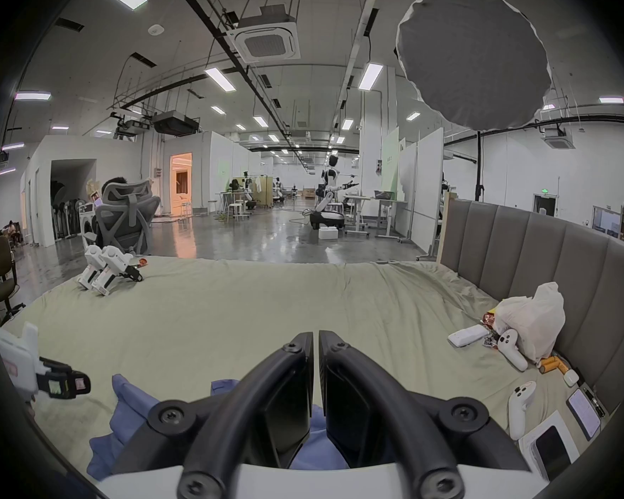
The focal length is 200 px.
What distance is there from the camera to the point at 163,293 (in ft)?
1.948

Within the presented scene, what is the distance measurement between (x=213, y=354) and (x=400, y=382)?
396 millimetres

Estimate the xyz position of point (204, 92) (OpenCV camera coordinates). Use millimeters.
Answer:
(-3696, -5196, 4751)

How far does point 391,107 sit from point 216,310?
21.905 ft

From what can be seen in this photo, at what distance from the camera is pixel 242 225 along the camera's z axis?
14.816 ft

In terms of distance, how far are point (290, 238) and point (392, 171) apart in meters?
2.277

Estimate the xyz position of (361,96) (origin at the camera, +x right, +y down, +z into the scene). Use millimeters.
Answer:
(1485, -4771, 4970)

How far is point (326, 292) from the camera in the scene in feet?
2.229

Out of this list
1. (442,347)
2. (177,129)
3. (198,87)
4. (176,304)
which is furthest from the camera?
(177,129)

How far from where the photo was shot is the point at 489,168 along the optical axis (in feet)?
14.600

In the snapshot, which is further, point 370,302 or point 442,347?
point 370,302

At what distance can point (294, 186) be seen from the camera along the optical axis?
6.667m

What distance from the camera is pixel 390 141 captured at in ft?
11.280

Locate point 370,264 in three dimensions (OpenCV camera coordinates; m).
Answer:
(0.277, 0.074, 0.926)

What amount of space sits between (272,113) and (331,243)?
5624mm

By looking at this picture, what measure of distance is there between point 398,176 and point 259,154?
5.264m

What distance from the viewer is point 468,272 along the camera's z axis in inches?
27.14

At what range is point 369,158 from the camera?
5258 mm

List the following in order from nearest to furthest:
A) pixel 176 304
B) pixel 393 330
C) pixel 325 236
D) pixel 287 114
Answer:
pixel 393 330, pixel 176 304, pixel 325 236, pixel 287 114

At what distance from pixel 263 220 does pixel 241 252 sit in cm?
241.6

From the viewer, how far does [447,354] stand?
35.7cm

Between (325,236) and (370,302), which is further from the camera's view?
(325,236)
